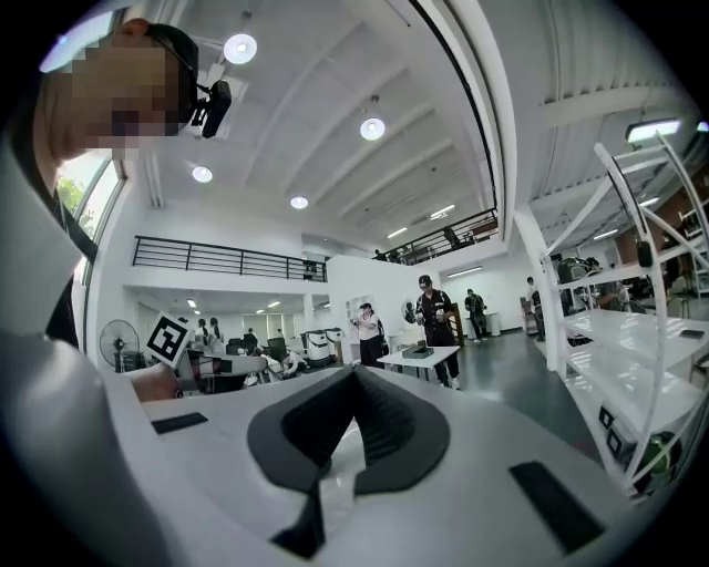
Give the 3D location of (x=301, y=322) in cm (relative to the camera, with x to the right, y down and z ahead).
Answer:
(-227.9, 156.8, 673.8)

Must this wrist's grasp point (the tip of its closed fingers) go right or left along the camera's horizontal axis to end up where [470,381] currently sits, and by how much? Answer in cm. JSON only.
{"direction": "right", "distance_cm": 170.5}

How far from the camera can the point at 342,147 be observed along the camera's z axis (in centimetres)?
417.1

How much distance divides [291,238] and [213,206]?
2827 millimetres

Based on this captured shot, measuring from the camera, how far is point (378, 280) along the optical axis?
441.4cm

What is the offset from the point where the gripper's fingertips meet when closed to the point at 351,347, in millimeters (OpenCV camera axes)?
(-119, 1604, 4229)

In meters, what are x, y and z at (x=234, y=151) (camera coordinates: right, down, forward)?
(-3.378, -3.720, 3.281)

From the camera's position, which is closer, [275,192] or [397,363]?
[397,363]

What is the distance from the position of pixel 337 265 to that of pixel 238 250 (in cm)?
312.9

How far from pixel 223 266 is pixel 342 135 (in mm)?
4997

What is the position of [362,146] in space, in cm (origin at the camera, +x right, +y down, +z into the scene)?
(19.1, -416.1, 419.0)

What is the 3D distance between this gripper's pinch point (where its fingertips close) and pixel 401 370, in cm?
187.5

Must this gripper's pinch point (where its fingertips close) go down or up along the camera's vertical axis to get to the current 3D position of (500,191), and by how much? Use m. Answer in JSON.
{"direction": "up", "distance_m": 1.390}

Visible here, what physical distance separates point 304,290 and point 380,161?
4960mm

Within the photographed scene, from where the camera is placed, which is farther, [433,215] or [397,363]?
[433,215]

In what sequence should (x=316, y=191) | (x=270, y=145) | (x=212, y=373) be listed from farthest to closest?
(x=316, y=191), (x=270, y=145), (x=212, y=373)

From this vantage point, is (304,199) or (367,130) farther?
(304,199)

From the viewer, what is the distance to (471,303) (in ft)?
13.57

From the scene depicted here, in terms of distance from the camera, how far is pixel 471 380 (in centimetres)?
204.5

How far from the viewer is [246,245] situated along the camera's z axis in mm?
4561

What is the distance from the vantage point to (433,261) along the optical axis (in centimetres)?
475.5

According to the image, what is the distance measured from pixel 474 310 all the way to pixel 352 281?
11.779 ft

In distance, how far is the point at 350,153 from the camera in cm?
441.1

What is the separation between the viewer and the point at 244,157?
3602mm

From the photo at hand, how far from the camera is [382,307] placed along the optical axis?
4190 millimetres

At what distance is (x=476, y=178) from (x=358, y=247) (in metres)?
5.61

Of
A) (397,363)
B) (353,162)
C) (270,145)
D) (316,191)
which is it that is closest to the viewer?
(397,363)
